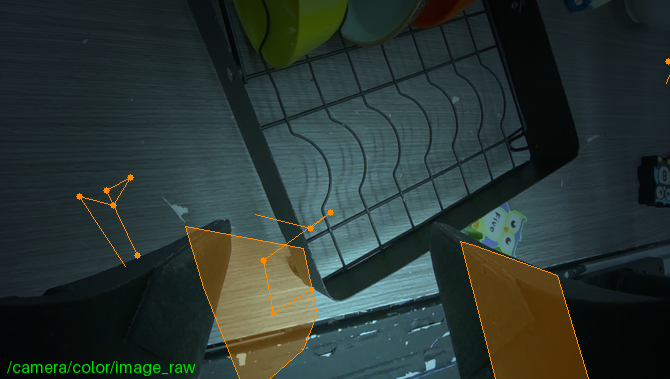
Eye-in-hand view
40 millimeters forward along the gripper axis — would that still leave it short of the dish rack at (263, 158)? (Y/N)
Y
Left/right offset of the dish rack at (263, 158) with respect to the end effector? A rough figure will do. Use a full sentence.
The lateral offset of the dish rack at (263, 158) from the gripper fingertips is 42 millimeters left.
